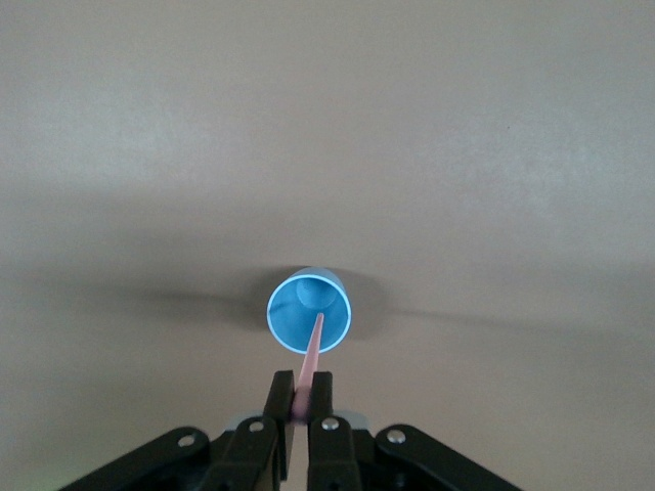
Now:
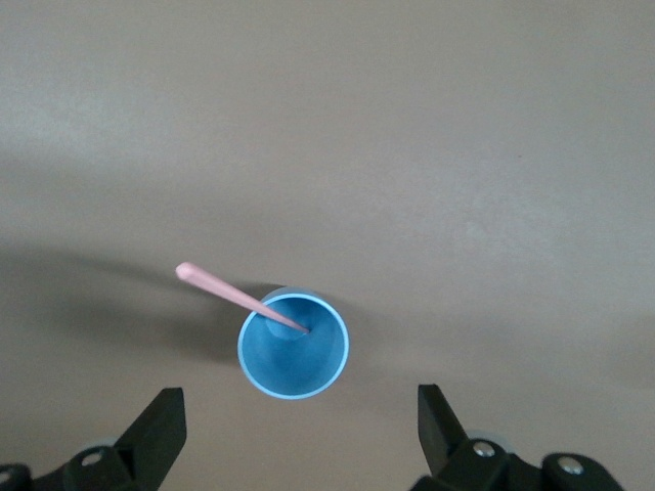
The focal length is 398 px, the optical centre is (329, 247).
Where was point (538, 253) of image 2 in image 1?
[535, 214]
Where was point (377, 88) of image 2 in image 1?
[366, 87]
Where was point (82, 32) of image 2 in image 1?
[128, 86]
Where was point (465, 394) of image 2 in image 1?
[475, 344]
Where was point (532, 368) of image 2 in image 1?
[538, 319]
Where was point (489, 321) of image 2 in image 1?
[492, 280]
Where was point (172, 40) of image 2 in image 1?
[194, 78]
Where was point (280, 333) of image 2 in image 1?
[307, 303]
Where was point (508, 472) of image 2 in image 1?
on the gripper
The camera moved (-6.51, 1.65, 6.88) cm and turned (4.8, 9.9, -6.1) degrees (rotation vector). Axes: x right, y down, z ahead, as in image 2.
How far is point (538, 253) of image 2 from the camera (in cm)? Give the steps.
Same point in image 1: (535, 214)
Lens distortion: small
Corrected for the turn = (535, 214) rotated by (-4.8, -9.9, 6.1) degrees = (455, 266)
Parallax in x = 455 - 538 = -83 px
Pixels from centre = 455 - 329 = 126 px
Depth = (focal length * move right - pixels from centre * move ahead) / parallax = (398 * (-6.51) - 126 * 6.88) / (-83) = (-2590.98 - 866.88) / (-83) = -3457.86 / (-83) = 41.7 cm
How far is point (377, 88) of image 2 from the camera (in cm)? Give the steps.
Same point in image 1: (366, 87)
Lens distortion: small
Corrected for the turn = (366, 87) rotated by (-4.8, -9.9, 6.1) degrees = (312, 126)
Parallax in x = 312 - 377 = -65 px
Pixels from centre = 312 - 329 = -17 px
Depth = (focal length * move right - pixels from centre * move ahead) / parallax = (398 * (-6.51) - (-17) * 6.88) / (-65) = (-2590.98 - (-116.96)) / (-65) = -2474.02 / (-65) = 38.1 cm
